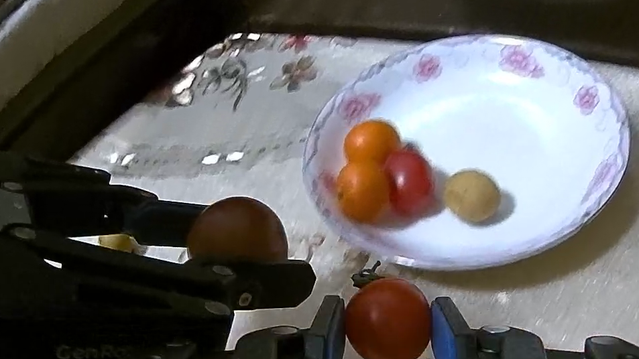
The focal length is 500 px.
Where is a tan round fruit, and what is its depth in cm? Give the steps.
Pixel: (473, 195)
Edges: (450, 176), (494, 215)
Apparent span = √((494 − 450)² + (215 − 176)²) = 59 px
Physical span ≈ 3.0 cm
Distance from the camera = focal length × physical span / apparent span = 500 × 3.0 / 59 = 25.4 cm
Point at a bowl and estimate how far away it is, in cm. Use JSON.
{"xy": [522, 92], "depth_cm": 30.7}
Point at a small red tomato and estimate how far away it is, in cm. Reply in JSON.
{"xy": [388, 323], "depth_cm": 13.1}
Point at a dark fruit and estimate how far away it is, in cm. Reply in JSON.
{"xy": [237, 229], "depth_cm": 17.5}
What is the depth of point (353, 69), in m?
0.38
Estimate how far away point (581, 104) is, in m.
0.28
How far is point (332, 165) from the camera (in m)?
0.28
